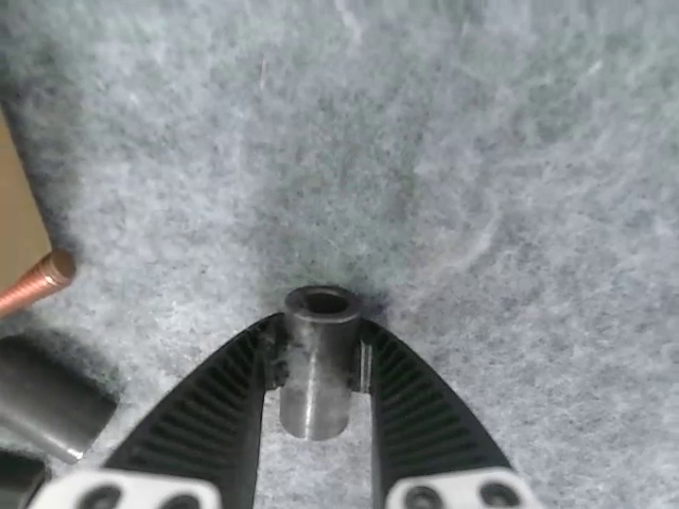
> Estimate how far from the lens pixel 611,112 is.
I'd estimate 9.7 cm.
> Depth of pixel 459,27 from the viewer?
Pixel 459,27 sits about 9.2 cm away.
> Along the viewing direction, how far away is pixel 468,267?
I'd say 11.4 cm.
> What is the Euclidean distance between pixel 299,198 and pixel 468,267?
That's roughly 4.3 cm.
> So how far away from us is pixel 631,323 in this picture?
Its depth is about 11.8 cm.
> i need the depth for pixel 154,191
I'd say 10.9 cm.
> Check: pixel 178,217 nearer than 20 cm to camera? (Y/N)
Y.
